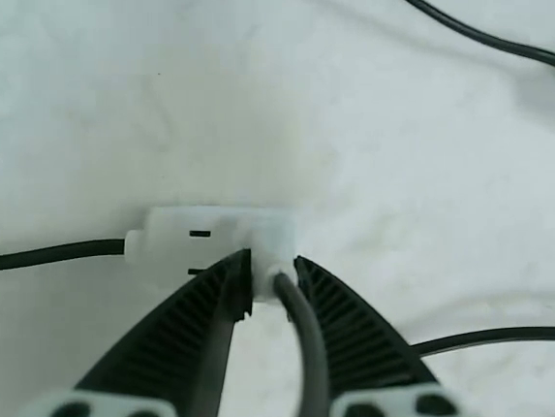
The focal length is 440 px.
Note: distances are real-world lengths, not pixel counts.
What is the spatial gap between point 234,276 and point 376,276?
5.9cm

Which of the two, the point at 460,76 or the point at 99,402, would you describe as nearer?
the point at 99,402

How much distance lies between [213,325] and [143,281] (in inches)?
2.26

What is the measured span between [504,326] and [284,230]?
0.086 metres

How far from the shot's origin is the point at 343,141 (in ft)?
0.524

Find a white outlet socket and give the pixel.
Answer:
[190,248]

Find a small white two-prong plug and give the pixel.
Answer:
(275, 242)

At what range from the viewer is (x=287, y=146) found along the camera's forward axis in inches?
6.28

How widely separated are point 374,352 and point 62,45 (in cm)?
14.9

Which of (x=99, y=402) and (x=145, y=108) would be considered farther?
(x=145, y=108)

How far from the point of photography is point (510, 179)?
15.9 centimetres

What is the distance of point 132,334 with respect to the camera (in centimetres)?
9.8

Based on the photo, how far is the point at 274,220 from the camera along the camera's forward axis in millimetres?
147

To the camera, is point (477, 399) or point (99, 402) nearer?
point (99, 402)

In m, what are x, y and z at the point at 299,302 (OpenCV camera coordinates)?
(0.006, 0.024, 0.113)

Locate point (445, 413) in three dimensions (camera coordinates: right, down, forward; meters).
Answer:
(0.029, 0.035, 0.076)

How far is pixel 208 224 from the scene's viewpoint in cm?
14.6

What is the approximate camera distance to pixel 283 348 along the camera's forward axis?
0.157m

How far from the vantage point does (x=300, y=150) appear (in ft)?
0.523
